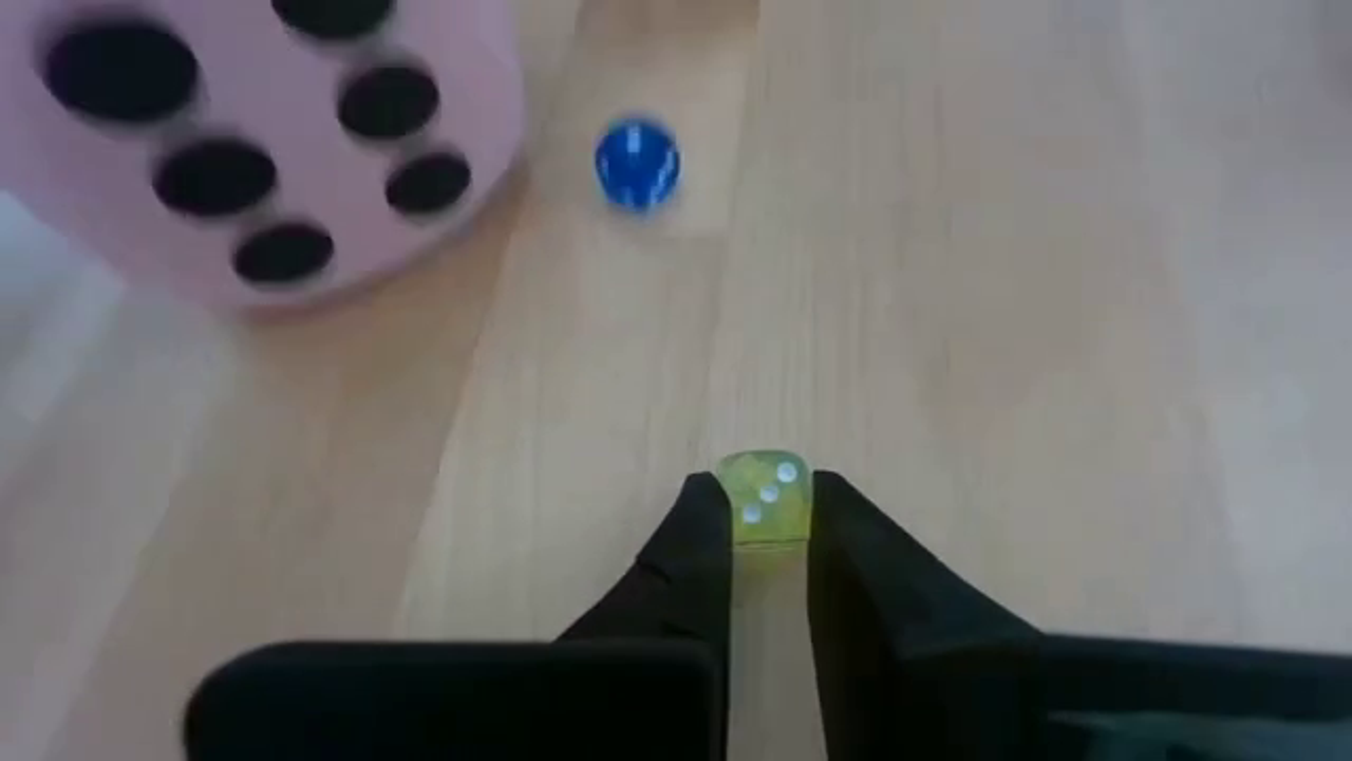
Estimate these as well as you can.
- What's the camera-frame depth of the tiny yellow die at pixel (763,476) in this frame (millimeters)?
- 107 mm
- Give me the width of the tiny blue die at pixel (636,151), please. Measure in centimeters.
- 1.9 cm
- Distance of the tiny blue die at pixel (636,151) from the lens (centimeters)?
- 15.0 cm
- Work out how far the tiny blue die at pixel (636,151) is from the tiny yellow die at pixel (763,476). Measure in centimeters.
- 8.1 cm
